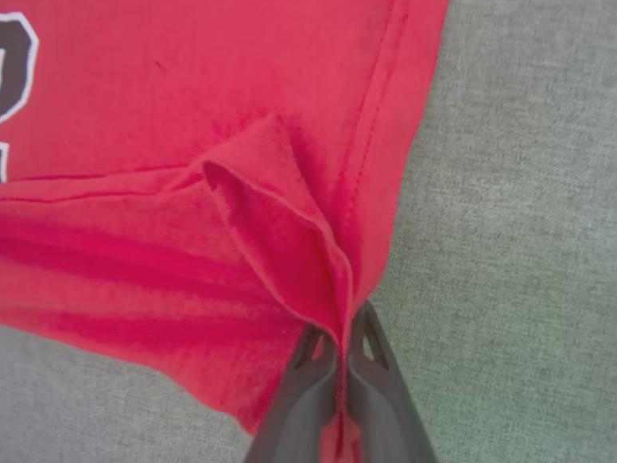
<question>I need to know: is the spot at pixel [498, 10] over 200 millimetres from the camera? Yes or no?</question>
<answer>No.</answer>
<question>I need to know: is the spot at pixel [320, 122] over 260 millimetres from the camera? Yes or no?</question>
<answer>No.</answer>
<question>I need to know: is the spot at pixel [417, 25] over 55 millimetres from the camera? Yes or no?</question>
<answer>Yes.</answer>
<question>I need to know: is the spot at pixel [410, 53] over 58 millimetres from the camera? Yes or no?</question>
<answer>Yes.</answer>
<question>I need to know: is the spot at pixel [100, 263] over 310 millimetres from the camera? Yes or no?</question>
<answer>No.</answer>
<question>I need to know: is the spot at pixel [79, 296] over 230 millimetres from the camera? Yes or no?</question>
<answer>No.</answer>
